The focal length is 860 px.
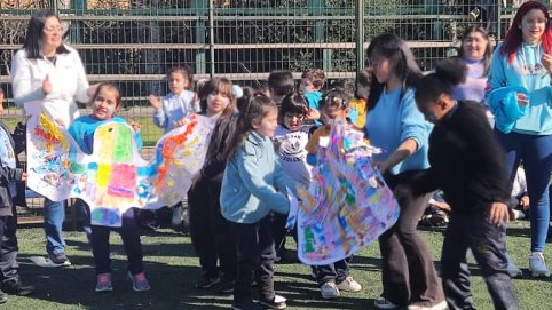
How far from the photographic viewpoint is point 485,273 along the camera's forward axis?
4.82m

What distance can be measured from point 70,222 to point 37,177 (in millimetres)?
2378

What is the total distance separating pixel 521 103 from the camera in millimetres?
6339

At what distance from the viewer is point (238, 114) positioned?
5813 millimetres

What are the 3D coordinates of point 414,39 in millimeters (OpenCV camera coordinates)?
(1838, -1540, 11314)

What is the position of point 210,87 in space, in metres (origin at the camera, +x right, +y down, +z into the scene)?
(-0.51, -0.53, 6.69)

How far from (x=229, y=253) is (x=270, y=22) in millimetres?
4856

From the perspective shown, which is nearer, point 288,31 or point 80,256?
point 80,256

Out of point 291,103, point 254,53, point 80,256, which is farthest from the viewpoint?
point 254,53

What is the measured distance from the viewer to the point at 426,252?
556cm

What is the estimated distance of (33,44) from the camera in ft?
22.3

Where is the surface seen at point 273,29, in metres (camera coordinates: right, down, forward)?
(-0.03, -1.56, 10.56)

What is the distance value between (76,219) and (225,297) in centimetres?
302

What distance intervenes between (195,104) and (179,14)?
3.24 m

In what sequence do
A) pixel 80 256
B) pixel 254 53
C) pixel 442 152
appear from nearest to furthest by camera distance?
pixel 442 152
pixel 80 256
pixel 254 53

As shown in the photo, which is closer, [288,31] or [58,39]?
[58,39]

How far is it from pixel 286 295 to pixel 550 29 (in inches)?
110

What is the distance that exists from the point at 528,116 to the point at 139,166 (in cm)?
296

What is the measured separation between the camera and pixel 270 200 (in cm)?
565

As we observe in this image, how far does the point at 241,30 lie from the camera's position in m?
10.7

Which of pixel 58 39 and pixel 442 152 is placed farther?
pixel 58 39

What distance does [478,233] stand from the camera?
15.8ft

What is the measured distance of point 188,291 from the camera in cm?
638
